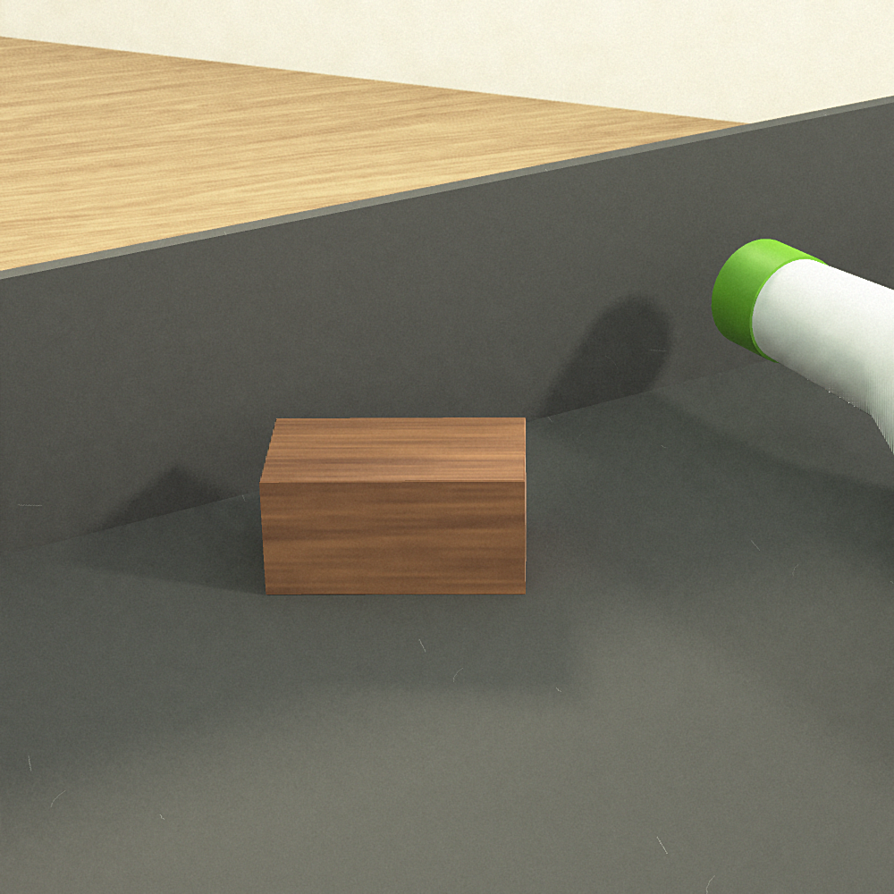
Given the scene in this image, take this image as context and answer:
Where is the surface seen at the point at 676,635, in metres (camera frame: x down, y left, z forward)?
(0.043, -0.053, 0.527)

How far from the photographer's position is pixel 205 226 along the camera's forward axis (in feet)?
9.693

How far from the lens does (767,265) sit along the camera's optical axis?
0.605 m

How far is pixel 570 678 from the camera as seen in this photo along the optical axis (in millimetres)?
510

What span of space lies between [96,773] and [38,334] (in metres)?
0.126

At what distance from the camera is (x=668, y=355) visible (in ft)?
2.163

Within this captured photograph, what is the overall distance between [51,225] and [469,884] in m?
2.611

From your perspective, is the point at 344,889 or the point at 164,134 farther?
the point at 164,134

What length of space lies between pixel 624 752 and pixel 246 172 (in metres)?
2.741

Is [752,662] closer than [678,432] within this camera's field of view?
Yes

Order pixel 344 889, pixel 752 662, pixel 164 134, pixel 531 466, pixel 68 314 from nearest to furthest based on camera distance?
pixel 344 889, pixel 752 662, pixel 68 314, pixel 531 466, pixel 164 134

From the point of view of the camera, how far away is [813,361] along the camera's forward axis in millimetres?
584

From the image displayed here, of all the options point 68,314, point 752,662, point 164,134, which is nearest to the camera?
point 752,662

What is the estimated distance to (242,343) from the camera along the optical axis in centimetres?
58.6

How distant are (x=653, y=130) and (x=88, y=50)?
1044 millimetres

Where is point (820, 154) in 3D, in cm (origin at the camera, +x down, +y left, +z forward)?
(-8.5, -10.8, 66.2)

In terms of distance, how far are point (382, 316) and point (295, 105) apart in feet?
9.583

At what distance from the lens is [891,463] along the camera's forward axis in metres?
0.611

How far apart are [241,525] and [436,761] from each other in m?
0.125

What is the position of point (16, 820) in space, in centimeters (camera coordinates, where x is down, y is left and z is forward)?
(7.6, 8.7, 46.2)

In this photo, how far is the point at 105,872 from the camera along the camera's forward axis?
44.5 centimetres

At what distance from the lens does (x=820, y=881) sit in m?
0.437

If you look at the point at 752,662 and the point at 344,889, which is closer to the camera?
the point at 344,889
